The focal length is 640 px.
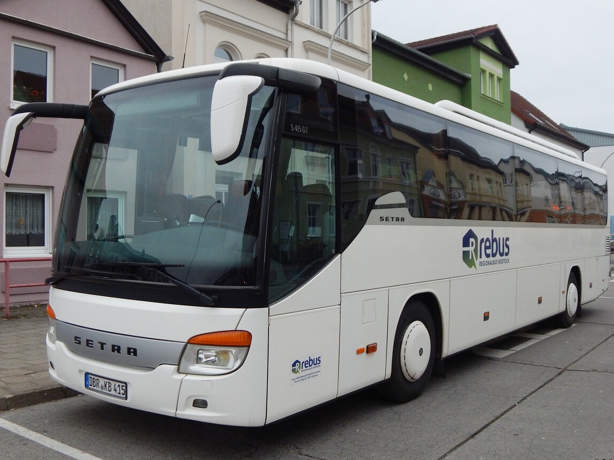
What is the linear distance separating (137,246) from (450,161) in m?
3.88

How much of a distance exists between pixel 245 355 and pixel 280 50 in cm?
1629

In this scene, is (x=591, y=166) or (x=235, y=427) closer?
(x=235, y=427)

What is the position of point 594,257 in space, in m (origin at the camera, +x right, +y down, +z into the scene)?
(5.78, 0.55, 12.84)

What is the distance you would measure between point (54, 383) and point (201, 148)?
3.37m

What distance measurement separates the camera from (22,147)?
1249 cm

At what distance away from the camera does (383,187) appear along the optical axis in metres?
5.87

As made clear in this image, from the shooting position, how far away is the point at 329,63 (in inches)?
689

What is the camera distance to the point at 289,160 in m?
4.71

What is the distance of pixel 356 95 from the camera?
18.2ft

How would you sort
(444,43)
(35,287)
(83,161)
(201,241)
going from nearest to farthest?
(201,241) → (83,161) → (35,287) → (444,43)

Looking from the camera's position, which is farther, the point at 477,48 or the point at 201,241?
the point at 477,48

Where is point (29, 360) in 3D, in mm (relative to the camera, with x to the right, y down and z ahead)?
(-3333, 1562, 7616)

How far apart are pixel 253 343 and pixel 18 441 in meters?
2.27

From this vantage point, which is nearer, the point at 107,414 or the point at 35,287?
the point at 107,414

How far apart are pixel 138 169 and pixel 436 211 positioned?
130 inches

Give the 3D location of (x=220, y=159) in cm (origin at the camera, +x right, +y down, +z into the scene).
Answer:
(-51, -42, 379)

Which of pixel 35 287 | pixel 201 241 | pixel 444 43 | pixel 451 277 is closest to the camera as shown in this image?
pixel 201 241

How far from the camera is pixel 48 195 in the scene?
1309cm

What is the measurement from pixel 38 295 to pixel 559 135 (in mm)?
40404

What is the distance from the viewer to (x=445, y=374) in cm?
759

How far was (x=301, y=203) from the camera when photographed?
4.83m

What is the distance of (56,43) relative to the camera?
13134 millimetres
